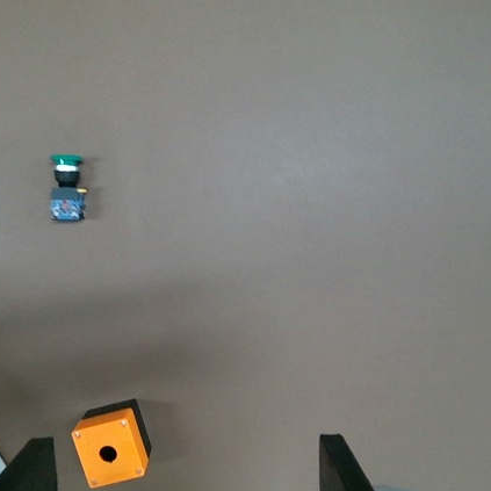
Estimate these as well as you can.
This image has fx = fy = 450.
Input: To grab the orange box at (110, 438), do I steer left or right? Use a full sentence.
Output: Aligning the TCP with the orange box at (110, 438) requires a shift to the left.
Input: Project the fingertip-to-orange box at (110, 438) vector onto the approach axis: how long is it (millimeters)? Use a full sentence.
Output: The gripper's remaining advance to be level with the orange box at (110, 438) is 366 mm.
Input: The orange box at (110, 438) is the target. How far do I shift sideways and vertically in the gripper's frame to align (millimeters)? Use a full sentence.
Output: The alignment correction needed for the orange box at (110, 438) in the gripper frame is 116 mm to the left and 176 mm down.
